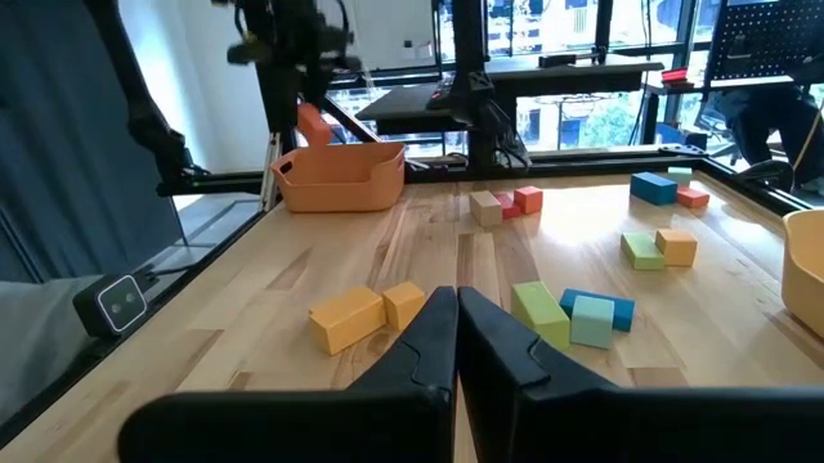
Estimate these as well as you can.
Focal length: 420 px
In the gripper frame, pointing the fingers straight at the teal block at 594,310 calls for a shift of 12.8 centimetres right and 12.0 centimetres down.
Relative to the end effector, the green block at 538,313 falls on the right.
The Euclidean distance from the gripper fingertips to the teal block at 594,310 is 26.2 centimetres.
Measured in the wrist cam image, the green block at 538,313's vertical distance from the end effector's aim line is 12.2 centimetres down.
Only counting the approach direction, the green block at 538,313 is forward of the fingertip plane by 19.5 centimetres.
